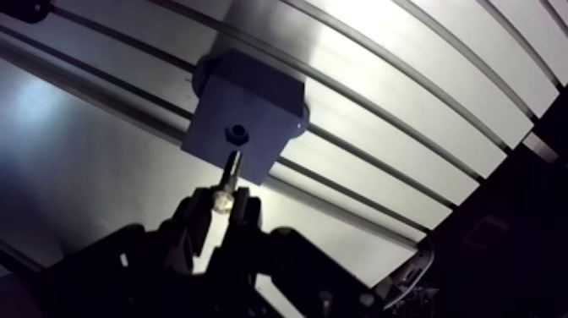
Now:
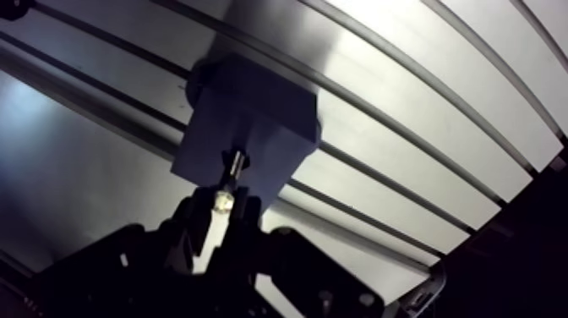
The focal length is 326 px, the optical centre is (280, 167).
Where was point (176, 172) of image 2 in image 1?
[185, 149]
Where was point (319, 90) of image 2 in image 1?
[306, 79]
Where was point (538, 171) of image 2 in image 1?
[512, 148]
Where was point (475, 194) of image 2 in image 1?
[454, 171]
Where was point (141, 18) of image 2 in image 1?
[151, 20]
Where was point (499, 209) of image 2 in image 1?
[477, 185]
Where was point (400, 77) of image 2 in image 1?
[376, 65]
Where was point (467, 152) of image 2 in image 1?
[443, 132]
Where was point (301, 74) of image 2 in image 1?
[289, 65]
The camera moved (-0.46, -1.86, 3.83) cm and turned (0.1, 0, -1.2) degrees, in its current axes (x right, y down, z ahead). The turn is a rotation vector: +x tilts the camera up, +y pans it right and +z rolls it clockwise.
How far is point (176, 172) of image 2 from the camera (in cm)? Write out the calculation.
Match in image 1: (185, 149)
Lens distortion: small
Corrected for the turn = (185, 149) rotated by (-0.1, 0, 1.2) degrees = (185, 148)
Shift in y = 148 - 172 = -24 px
Pixels from centre = 148 - 167 = -19 px
Depth = (focal length * move down - pixels from centre * move ahead) / shift = (326 * (-1.86) - (-19) * 3.83) / (-24) = (-606.36 - (-72.77)) / (-24) = -533.59 / (-24) = 22.2 cm
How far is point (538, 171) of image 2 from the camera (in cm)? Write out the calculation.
Match in image 1: (512, 148)
Lens distortion: too large to triangulate
Estimated depth ~ 26.1 cm
